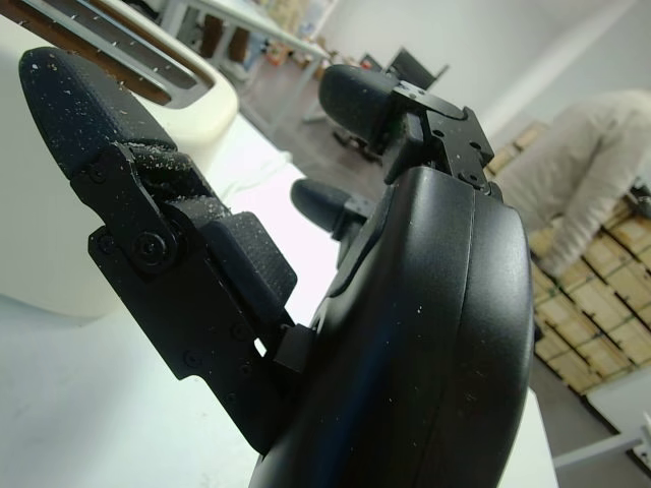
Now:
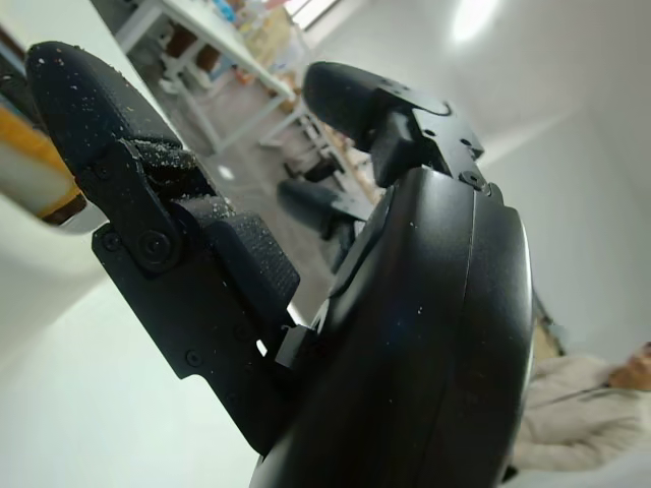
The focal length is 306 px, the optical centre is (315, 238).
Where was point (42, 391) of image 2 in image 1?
hidden
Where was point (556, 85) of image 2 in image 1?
out of view
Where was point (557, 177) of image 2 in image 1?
out of view
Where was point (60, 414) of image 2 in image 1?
hidden
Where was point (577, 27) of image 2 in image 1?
out of view
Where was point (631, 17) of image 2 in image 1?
out of view
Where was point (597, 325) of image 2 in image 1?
out of view
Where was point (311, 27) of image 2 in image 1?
out of view
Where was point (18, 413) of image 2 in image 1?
hidden
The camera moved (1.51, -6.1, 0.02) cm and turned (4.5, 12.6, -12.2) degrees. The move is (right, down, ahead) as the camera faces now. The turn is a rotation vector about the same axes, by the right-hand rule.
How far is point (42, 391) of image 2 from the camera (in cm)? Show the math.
Match in image 1: hidden, so can't triangulate
Depth ≈ 22.2 cm
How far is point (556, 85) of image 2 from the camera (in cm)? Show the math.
Match in image 1: out of view, so can't triangulate
Depth ≈ 275.3 cm
